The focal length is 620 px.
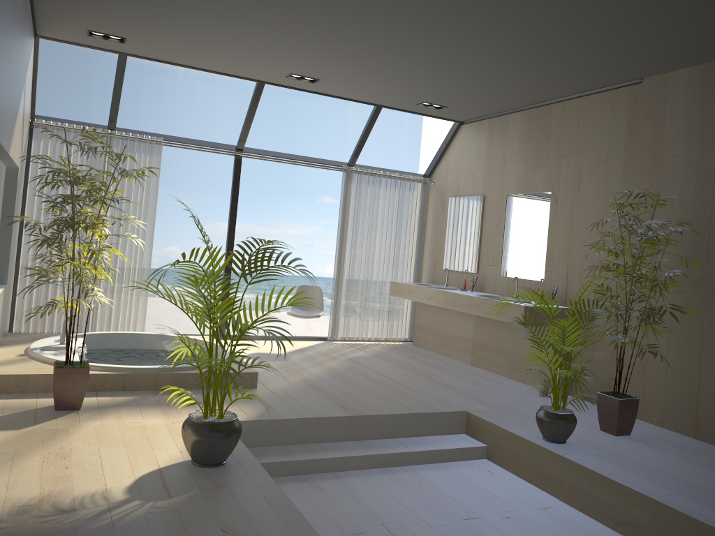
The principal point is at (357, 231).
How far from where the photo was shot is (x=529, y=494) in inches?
150

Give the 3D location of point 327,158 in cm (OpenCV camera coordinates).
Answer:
(-87, -209, 1773)

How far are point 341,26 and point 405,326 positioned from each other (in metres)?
4.24

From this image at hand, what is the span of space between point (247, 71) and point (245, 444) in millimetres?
3591

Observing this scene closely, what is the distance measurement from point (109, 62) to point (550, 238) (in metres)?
13.5

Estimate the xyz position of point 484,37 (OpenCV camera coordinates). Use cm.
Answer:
(93, -141, 449)

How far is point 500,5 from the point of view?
391 cm

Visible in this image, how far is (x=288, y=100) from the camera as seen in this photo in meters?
17.5

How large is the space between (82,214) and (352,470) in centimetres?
233

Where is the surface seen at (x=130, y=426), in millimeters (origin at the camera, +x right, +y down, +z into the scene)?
(-1319, 1137, 3586)

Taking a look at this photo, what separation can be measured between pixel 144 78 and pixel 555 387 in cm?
1485

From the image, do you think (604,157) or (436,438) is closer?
(436,438)

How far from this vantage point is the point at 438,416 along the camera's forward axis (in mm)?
4533

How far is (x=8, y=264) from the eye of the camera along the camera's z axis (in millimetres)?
5091

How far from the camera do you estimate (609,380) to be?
16.9ft

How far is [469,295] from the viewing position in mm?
6095

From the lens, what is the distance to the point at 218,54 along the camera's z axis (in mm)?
5500

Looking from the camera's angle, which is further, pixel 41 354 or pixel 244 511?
pixel 41 354

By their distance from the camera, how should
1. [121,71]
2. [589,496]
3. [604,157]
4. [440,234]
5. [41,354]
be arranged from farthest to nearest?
[440,234] > [121,71] > [604,157] > [41,354] > [589,496]

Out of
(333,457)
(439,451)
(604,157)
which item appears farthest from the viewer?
(604,157)

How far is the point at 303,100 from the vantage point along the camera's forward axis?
57.8ft

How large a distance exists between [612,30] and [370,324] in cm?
449

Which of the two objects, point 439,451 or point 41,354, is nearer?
point 439,451
